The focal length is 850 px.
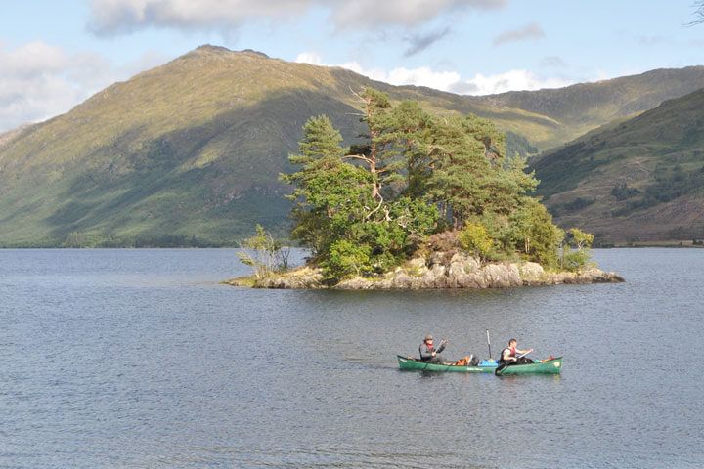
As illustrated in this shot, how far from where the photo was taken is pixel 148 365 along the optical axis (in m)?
69.8

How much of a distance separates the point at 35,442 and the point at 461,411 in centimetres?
2499

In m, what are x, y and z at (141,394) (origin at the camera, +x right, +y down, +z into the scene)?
(-14.53, 11.02, 58.34)

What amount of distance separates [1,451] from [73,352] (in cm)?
3372

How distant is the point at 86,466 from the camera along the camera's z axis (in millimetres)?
41969

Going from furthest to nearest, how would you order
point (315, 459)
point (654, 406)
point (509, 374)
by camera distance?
1. point (509, 374)
2. point (654, 406)
3. point (315, 459)

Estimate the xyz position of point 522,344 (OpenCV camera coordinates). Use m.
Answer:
(16.01, 10.32, 79.38)

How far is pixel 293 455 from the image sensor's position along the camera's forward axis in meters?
43.4

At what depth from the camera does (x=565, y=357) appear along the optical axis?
2815 inches

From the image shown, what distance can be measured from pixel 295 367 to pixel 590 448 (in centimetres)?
2917

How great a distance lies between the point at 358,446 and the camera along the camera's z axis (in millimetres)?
45156

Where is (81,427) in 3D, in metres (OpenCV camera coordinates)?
(-15.76, 11.26, 49.31)

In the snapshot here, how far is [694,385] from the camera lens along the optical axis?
58.8m

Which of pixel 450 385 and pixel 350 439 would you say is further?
pixel 450 385

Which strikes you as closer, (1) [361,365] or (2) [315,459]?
(2) [315,459]

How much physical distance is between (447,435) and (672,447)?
11804mm

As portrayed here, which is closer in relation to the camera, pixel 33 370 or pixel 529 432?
pixel 529 432

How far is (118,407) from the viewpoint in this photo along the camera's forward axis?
5425 cm

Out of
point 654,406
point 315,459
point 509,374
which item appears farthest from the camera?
point 509,374

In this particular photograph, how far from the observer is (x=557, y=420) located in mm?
50000

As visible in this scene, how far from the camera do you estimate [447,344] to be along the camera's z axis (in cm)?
7762

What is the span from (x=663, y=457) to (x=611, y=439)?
375cm

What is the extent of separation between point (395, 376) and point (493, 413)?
13.2 metres
